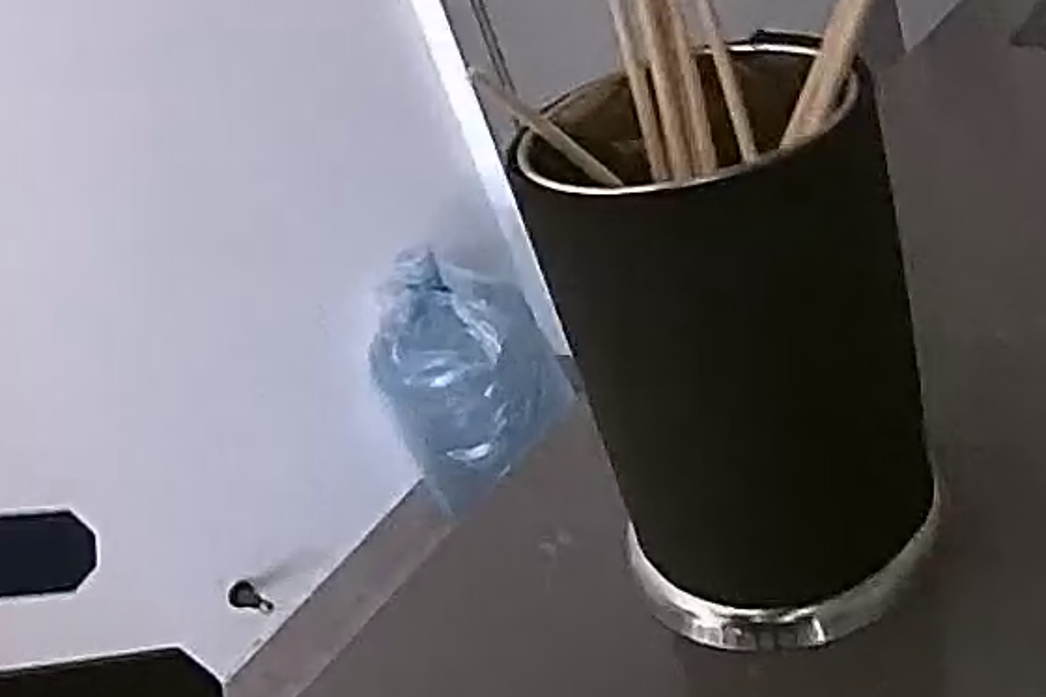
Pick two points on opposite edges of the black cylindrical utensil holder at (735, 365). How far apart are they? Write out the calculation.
Real span ~ 10.1 cm
Edges: (589, 407), (914, 335)
Span in the image = sqrt((914 - 589)**2 + (407 - 335)**2) = 333 px
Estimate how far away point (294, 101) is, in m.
1.554
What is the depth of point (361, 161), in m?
1.672
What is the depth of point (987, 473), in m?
0.398
